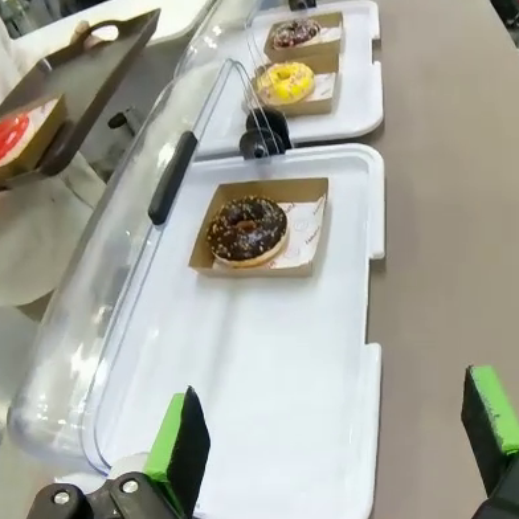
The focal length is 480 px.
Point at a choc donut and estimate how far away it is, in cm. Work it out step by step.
Position in the image: (246, 228)
Edges: (207, 229), (286, 229)
Size in the image = 286 − 207 = 79 px
Physical size ≈ 9.1 cm
Distance = focal length × physical size / size in the image = 480 × 9.1 / 79 = 55.3 cm
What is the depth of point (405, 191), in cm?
55.5
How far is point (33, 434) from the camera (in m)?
0.27
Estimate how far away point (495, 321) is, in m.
0.42
